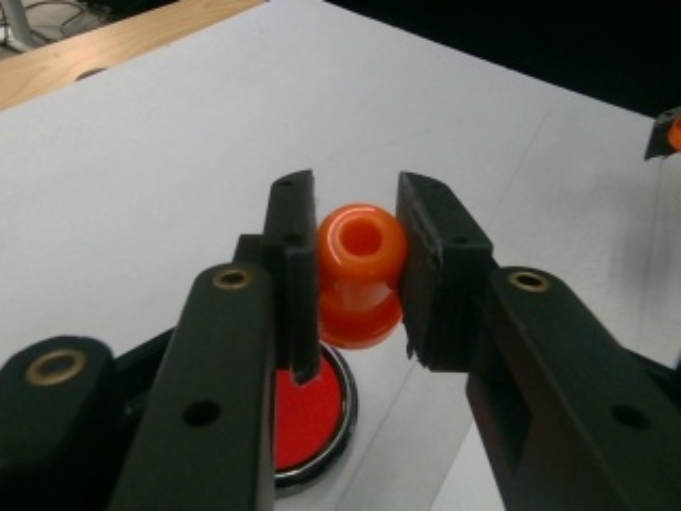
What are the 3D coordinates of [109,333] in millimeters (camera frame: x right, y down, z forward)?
(-98, 33, 193)

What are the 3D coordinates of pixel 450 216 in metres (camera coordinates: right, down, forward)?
(0.020, -0.007, 0.087)

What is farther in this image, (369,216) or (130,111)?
(130,111)

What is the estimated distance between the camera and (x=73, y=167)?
258 millimetres

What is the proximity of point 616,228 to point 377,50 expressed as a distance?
26.1 cm

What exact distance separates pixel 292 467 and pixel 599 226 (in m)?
0.247

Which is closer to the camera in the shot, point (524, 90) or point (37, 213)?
point (37, 213)

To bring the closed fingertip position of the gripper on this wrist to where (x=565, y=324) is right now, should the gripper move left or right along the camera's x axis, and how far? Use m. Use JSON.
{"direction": "right", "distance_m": 0.030}

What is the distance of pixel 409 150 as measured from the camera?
0.326 m

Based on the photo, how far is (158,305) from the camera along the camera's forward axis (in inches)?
8.10

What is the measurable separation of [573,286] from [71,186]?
0.926ft

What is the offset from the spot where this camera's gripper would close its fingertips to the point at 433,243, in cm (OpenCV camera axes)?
(1.5, 0.3, -2.6)

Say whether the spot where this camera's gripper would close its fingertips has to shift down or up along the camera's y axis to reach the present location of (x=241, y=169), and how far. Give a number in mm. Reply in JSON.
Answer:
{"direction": "up", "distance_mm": 48}

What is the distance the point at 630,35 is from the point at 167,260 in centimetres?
49.0

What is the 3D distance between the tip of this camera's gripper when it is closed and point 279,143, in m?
0.214

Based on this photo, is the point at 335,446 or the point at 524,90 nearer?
the point at 335,446

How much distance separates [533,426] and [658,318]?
0.244 m

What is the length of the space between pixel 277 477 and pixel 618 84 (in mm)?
507

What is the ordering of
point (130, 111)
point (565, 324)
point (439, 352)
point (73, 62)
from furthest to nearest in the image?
point (73, 62), point (130, 111), point (439, 352), point (565, 324)

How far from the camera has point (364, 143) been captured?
1.058 feet

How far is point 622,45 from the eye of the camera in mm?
465

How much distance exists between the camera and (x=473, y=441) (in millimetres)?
187

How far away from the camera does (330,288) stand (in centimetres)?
9.6

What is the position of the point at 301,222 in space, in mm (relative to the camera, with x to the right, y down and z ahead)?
(-7, -6, 82)

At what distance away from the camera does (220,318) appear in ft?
0.208

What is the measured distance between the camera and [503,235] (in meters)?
0.278

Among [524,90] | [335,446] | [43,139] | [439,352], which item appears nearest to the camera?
[439,352]
